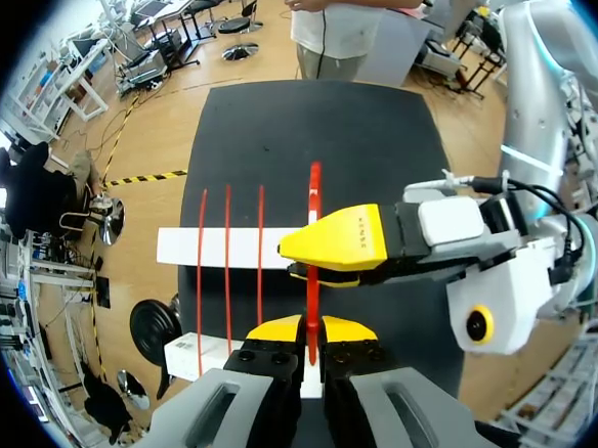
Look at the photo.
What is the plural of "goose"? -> Geese
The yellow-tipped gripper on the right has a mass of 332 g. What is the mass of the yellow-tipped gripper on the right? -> Its mass is 332 g.
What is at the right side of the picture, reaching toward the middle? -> A white robot arm
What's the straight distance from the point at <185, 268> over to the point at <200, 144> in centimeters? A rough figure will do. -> 31 centimetres
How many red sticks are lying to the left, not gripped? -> Three
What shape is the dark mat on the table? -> The dark mat is roughly rectangular.
